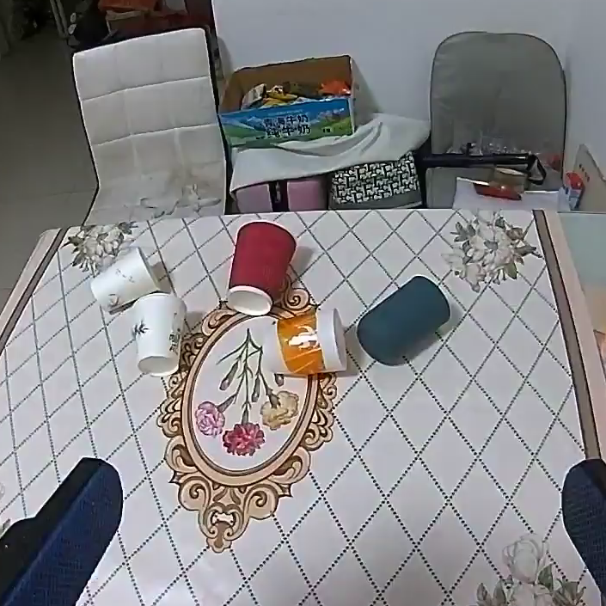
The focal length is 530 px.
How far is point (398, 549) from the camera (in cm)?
51.6
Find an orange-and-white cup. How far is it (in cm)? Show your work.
Pixel: (300, 345)
Endpoints: (264, 347), (344, 338)
Apparent size = sqrt((344 - 264)**2 + (347 - 338)**2) = 81 px
Actual size ~ 9.6 cm
Distance from the camera = focal length * actual size / apparent size = 530 * 9.6 / 81 = 62.8 cm
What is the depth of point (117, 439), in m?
0.609
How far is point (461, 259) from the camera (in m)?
0.791
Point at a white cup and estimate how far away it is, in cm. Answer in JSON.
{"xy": [162, 314], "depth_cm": 65.8}
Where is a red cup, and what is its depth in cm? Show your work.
Pixel: (266, 248)
Endpoints: (245, 314), (271, 224)
Apparent size = sqrt((271 - 245)**2 + (314 - 224)**2) = 94 px
Actual size ~ 13.1 cm
Distance from the camera = focal length * actual size / apparent size = 530 * 13.1 / 94 = 73.9 cm
